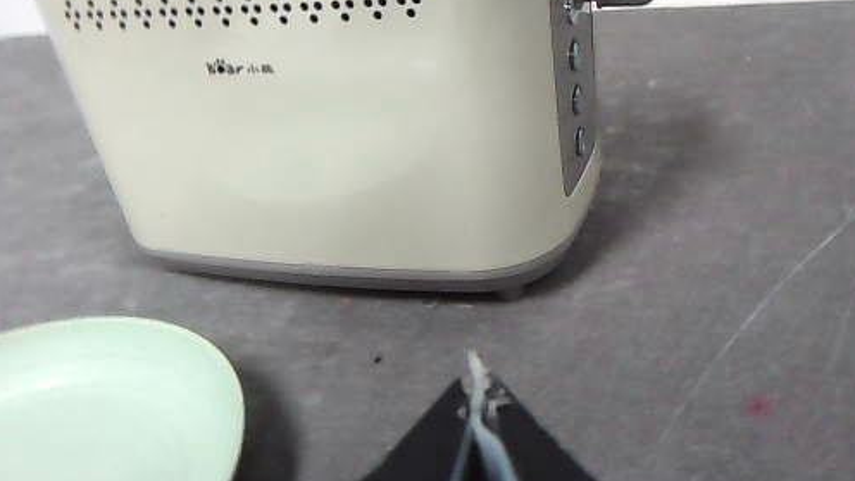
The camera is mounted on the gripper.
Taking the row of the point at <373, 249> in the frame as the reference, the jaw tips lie below it.
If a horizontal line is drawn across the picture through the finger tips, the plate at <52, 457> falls below it.
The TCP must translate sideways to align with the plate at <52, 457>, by 16.3 centimetres to the left.
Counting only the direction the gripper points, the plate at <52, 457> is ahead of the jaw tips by 13.7 centimetres.
